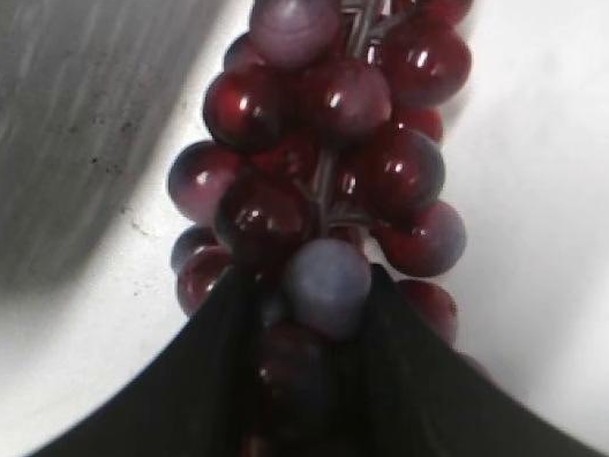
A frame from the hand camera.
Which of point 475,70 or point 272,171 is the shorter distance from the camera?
point 272,171
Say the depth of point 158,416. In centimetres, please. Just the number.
7.2
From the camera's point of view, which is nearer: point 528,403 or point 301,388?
point 301,388
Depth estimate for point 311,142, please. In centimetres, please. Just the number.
11.3
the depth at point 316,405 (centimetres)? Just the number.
10.0
